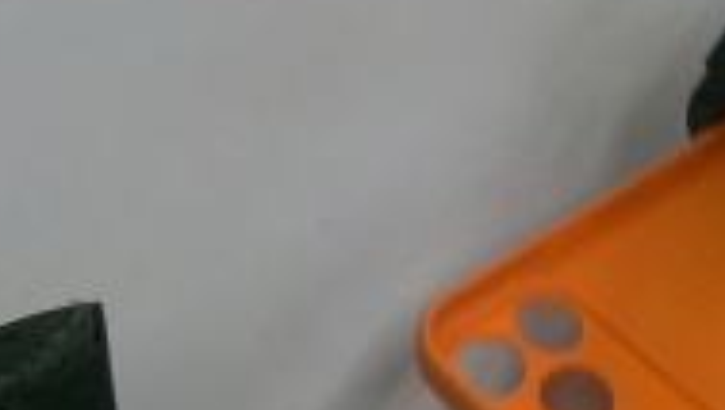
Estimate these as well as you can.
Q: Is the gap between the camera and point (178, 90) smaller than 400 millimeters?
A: yes
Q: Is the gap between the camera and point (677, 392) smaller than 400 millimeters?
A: yes
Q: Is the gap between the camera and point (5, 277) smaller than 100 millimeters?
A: no
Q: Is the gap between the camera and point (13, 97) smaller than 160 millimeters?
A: no
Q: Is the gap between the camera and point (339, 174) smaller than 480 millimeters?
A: yes
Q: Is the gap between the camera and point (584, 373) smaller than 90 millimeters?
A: no
